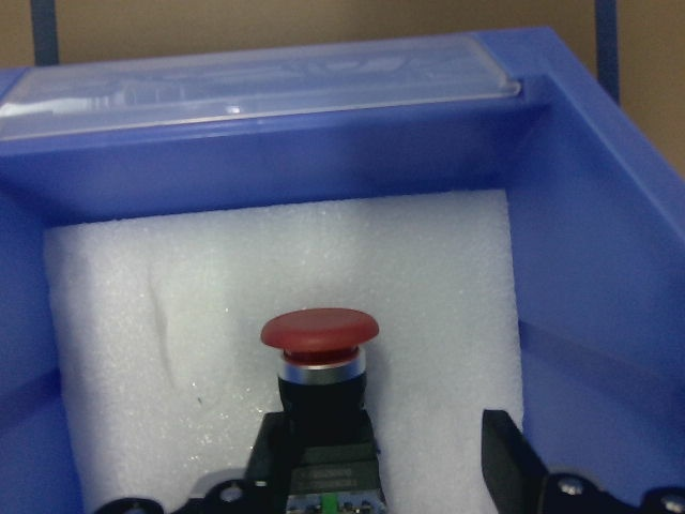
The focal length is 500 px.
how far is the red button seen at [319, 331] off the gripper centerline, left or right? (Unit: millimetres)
left 20 mm
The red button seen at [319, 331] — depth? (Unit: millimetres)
153 mm
